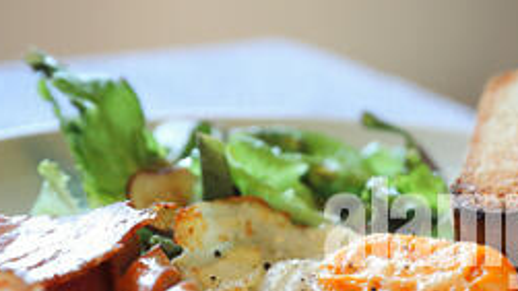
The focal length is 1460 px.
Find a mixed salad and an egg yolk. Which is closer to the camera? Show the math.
Mixed salad: pixel (217, 159), depth ≈ 40.4 cm
Egg yolk: pixel (424, 277), depth ≈ 34.2 cm
Depths: 34.2 < 40.4
Closer: egg yolk
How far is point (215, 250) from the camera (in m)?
0.372
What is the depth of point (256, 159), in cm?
43.1
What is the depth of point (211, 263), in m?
0.368
